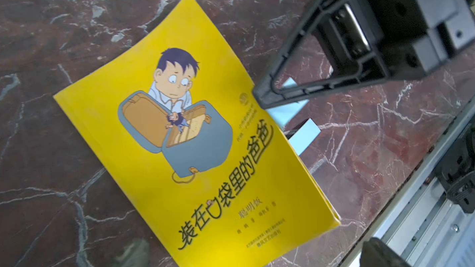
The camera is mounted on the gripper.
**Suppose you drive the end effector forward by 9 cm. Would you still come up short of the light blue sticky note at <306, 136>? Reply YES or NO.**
YES.

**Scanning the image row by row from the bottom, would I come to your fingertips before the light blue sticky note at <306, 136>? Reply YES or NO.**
YES.

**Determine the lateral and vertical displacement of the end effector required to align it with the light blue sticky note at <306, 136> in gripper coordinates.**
You'd move 6.1 cm right and 4.6 cm down.

